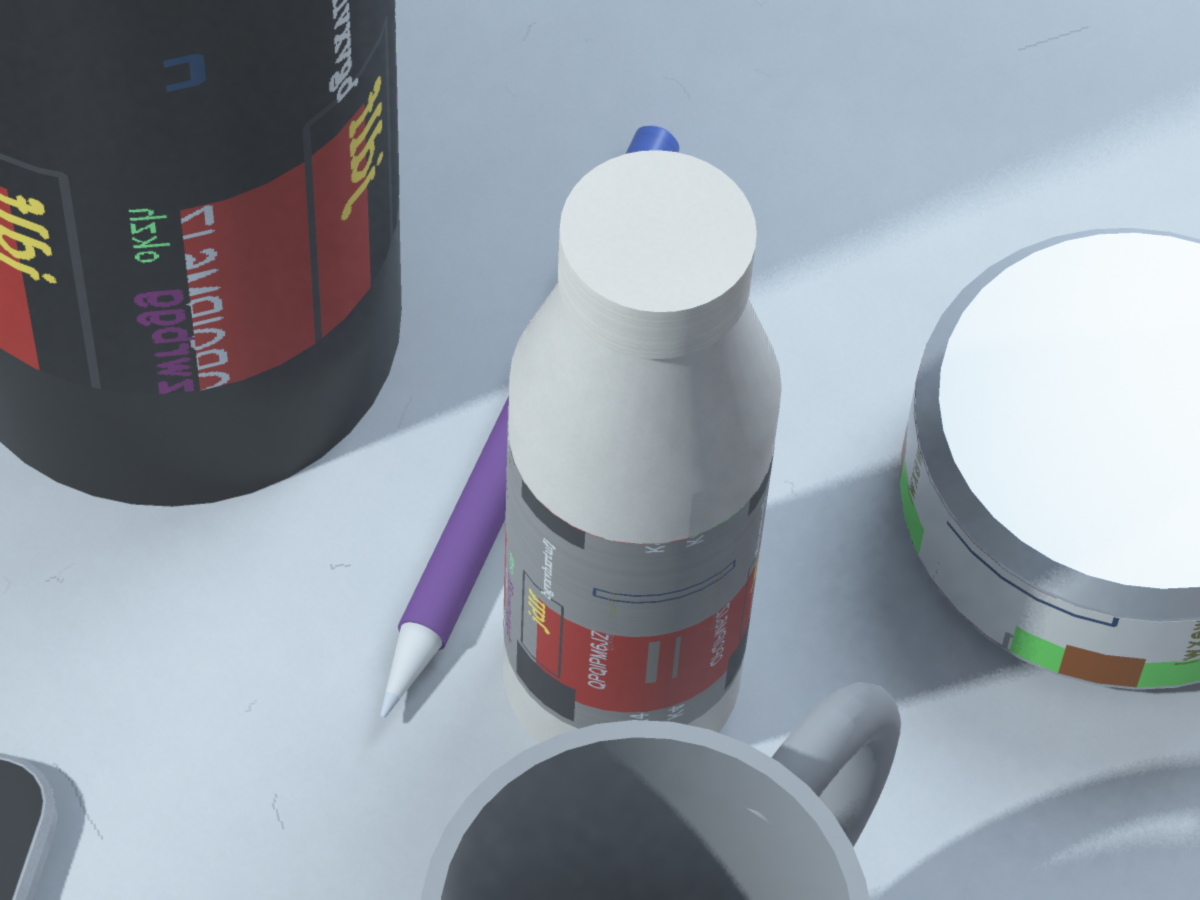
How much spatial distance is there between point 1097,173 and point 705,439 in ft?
0.630

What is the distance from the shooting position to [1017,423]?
2.176ft

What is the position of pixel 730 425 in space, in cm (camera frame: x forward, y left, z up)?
(57.5, -2.1, 0.4)

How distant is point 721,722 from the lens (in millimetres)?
665

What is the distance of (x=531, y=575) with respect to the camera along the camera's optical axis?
617 millimetres

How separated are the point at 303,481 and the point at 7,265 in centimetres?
8.6

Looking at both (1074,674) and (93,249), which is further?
(1074,674)

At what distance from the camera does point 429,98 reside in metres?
0.741

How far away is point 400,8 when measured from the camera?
753 millimetres

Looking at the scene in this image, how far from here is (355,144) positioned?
24.65 inches

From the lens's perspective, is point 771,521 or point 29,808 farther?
point 771,521

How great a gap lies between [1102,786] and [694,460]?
0.132m

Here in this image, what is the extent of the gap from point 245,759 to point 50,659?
4.2 centimetres

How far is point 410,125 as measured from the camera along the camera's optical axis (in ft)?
2.418

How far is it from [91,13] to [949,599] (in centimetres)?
20.8

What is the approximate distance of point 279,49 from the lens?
58.4 centimetres

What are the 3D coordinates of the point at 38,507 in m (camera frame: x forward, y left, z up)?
(0.687, 0.106, -0.011)

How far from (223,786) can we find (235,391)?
0.072m

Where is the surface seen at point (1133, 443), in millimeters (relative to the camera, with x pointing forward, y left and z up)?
(662, -97, 1)

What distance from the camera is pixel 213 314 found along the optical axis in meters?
0.636
